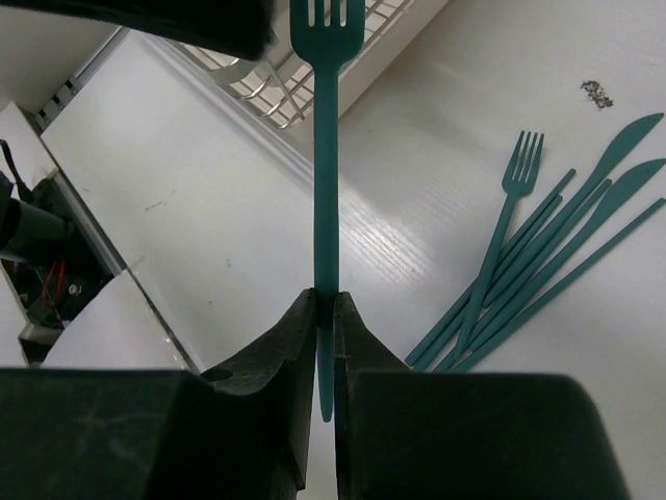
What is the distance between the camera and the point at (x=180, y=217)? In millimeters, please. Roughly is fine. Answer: 423
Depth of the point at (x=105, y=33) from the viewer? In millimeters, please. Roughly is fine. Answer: 603
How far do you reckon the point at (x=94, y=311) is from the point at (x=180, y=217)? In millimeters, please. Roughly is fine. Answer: 132
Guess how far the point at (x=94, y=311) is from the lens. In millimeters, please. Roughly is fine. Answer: 418
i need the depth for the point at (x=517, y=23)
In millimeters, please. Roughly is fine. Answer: 355
